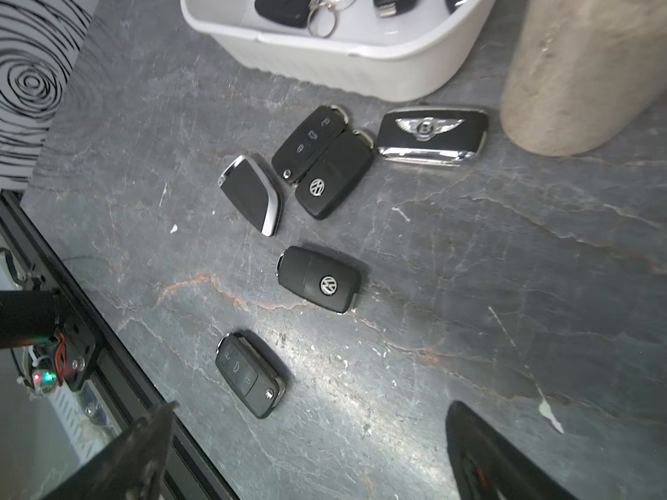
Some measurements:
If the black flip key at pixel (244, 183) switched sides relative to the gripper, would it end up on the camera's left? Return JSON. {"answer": "no"}
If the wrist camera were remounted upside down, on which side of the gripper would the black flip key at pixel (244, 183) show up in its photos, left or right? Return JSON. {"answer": "right"}
